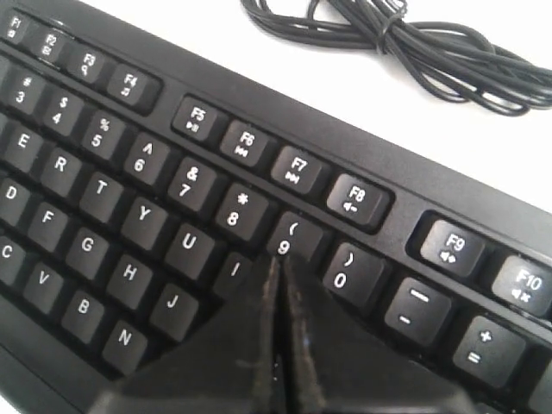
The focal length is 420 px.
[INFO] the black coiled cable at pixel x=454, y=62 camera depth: 130 millimetres
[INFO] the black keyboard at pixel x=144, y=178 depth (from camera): 141 millimetres
